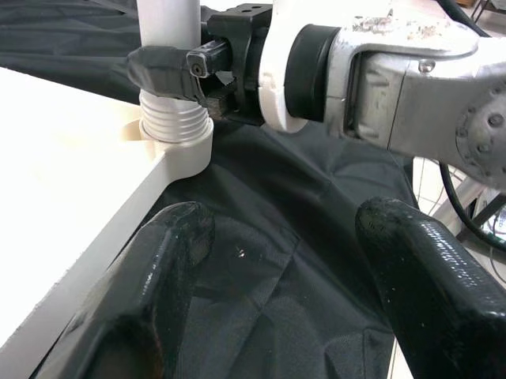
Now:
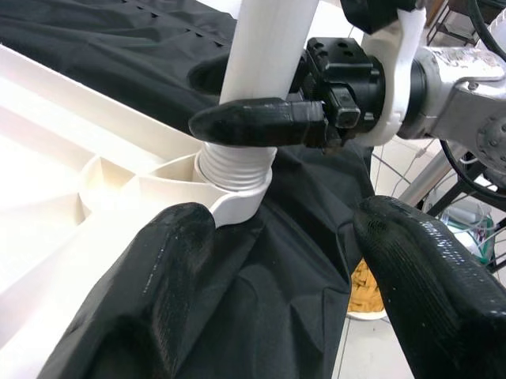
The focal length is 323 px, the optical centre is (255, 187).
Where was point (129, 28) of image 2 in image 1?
hidden
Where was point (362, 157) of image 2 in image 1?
[402, 166]
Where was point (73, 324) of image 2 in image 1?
on the gripper
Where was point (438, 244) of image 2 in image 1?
on the gripper
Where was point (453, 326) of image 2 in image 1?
on the gripper
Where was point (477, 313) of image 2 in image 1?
on the gripper
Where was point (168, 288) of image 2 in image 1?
on the gripper
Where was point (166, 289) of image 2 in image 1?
on the gripper
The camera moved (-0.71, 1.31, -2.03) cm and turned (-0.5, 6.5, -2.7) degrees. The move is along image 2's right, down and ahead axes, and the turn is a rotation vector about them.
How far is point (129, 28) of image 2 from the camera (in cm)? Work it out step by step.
Same point in image 1: hidden, so can't triangulate
Depth: about 35.0 cm
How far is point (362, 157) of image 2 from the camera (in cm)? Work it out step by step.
Same point in image 1: (402, 166)
Lens distortion: small
With the camera's turn undone = (402, 166) rotated by (0.5, -6.5, 2.7) degrees = (361, 170)
Disparity in y = 170 - 157 = 13 px
Pixels from centre = 170 - 187 = -17 px
Depth = (focal length * move down - pixels from centre * move ahead) / disparity = (323 * 1.31 - (-17) * (-2.03)) / 13 = (423.13 - 34.51) / 13 = 388.62 / 13 = 29.9 cm
